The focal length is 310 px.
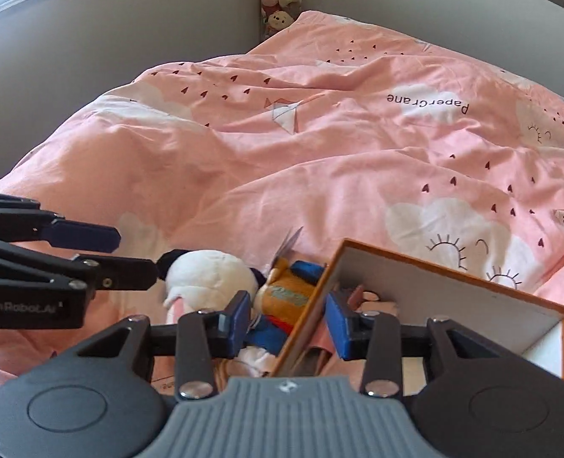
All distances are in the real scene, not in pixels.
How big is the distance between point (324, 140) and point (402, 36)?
2.425 ft

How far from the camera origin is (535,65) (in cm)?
114.1

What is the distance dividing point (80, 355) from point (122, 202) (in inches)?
11.35

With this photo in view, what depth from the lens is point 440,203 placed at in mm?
362

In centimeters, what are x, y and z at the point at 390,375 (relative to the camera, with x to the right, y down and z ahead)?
(2.3, 3.2, 6.1)

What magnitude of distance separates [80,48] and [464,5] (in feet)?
6.19

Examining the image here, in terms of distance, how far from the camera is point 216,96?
0.51 metres

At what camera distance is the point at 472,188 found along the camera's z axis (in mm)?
375

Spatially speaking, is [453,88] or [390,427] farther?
[453,88]

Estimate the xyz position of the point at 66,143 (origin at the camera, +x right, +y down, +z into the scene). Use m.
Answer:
(-0.257, -0.100, 0.303)

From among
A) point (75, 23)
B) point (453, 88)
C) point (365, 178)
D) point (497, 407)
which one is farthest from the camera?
point (75, 23)

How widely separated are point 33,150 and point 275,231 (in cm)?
33.5

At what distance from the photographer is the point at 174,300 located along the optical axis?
0.24 meters

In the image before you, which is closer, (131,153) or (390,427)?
(390,427)

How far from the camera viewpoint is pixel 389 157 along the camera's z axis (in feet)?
1.32

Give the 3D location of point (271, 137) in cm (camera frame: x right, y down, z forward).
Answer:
(-1.6, -13.5, 45.8)

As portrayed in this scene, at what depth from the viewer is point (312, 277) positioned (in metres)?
0.27

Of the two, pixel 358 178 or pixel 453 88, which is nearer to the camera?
pixel 358 178

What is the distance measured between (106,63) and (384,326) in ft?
4.84

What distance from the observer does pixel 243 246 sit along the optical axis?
33.6 cm

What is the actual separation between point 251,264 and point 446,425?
285 mm

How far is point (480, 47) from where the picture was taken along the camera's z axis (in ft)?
4.22

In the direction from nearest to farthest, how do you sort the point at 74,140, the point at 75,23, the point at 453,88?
the point at 74,140
the point at 453,88
the point at 75,23
